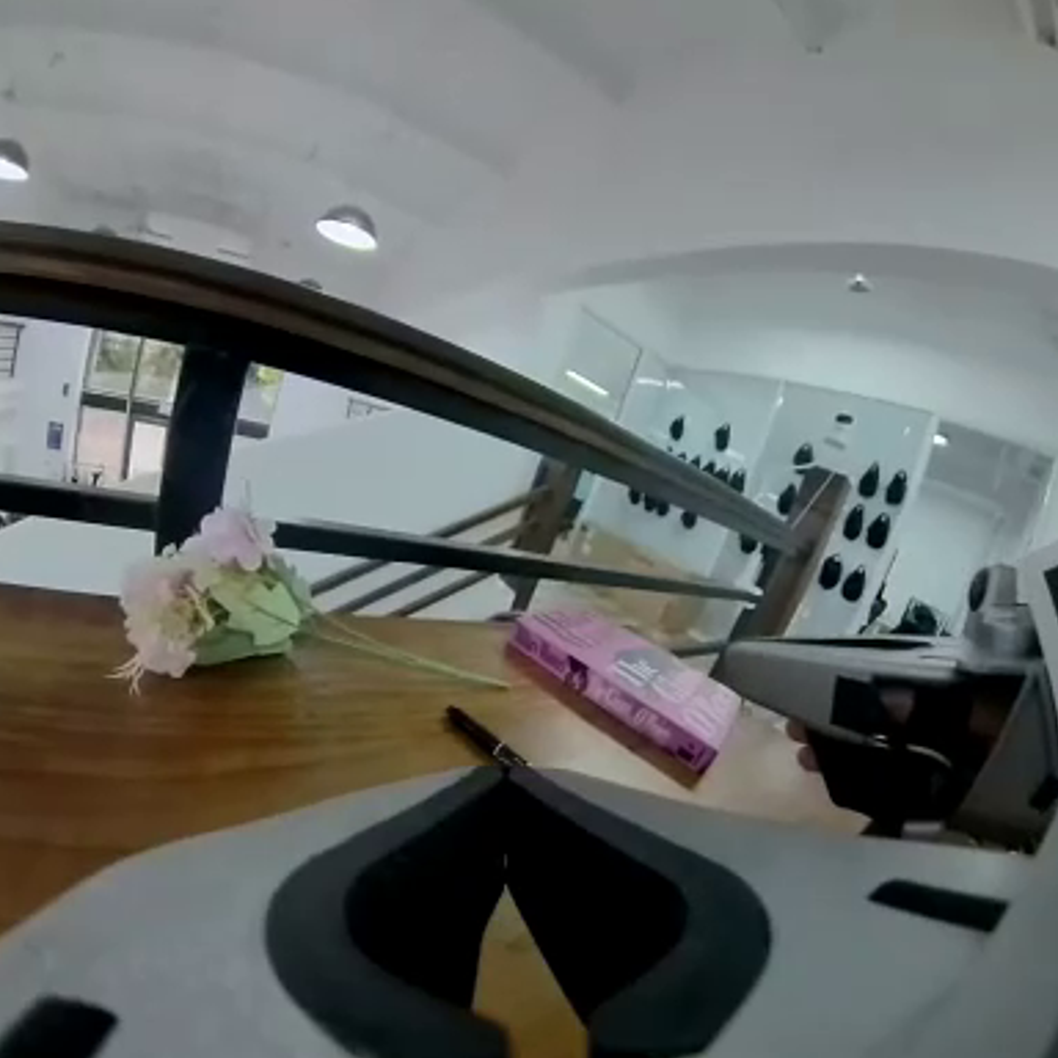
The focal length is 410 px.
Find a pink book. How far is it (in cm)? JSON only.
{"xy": [624, 687], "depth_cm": 38.0}
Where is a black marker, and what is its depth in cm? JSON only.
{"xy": [489, 739], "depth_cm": 28.7}
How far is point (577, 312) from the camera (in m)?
3.146
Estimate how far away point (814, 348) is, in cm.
273.7
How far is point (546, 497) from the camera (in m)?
2.440
